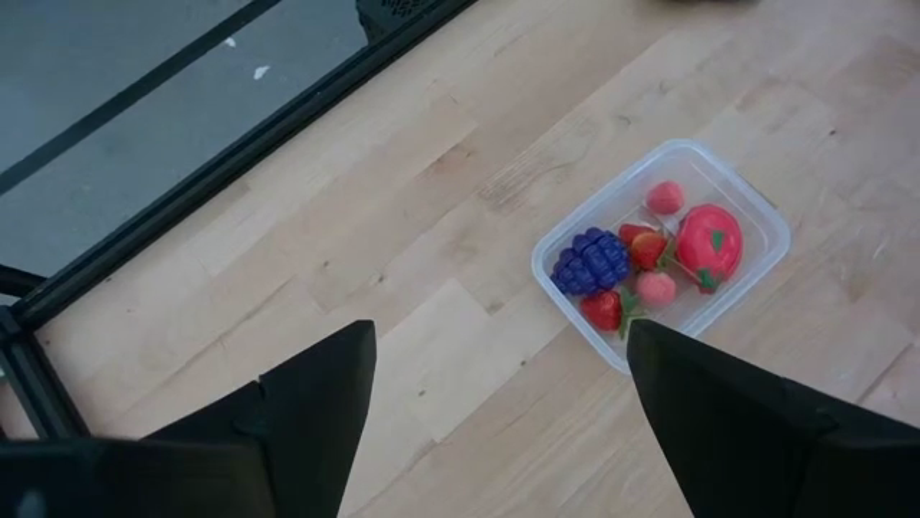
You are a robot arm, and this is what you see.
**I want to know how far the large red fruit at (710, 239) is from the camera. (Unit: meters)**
0.346 meters.

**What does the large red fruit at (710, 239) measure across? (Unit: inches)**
1.9 inches.

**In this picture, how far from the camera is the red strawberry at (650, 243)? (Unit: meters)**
0.353 meters.

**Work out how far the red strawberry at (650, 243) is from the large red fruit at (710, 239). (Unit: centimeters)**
4.4 centimeters.

